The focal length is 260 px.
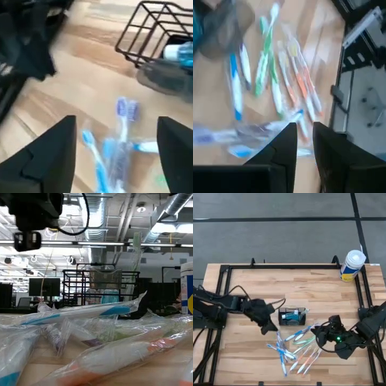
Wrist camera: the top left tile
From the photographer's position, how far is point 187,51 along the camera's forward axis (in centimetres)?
33.5

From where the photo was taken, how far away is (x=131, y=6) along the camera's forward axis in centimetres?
49.4

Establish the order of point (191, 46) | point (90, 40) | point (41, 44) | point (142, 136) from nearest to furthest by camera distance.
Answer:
point (41, 44) < point (191, 46) < point (142, 136) < point (90, 40)

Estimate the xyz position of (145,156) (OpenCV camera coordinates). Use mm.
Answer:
(65, 79, 355)

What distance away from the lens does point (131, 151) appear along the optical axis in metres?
0.371

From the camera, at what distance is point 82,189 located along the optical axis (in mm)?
403

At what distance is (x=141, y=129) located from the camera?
0.375 meters

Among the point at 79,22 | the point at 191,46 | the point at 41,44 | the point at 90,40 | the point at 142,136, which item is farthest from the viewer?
the point at 79,22

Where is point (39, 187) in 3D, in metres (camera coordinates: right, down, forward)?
(-0.013, 0.020, 0.059)

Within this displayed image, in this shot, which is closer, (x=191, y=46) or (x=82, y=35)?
(x=191, y=46)

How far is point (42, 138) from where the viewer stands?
3.29 inches

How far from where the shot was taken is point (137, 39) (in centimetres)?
44.8

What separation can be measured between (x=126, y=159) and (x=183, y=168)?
29.2cm

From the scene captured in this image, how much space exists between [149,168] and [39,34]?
216mm

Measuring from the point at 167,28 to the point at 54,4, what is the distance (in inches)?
7.46

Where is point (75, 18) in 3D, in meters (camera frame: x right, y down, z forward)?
(-0.050, -0.183, 0.608)

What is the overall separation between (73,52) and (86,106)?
150 mm

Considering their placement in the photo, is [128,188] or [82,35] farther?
[82,35]

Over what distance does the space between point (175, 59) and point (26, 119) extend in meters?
0.357

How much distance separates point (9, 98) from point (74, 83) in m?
0.206

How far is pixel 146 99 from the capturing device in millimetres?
389

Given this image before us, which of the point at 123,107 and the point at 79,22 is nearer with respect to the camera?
the point at 123,107

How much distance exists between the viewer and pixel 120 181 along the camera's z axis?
358 mm
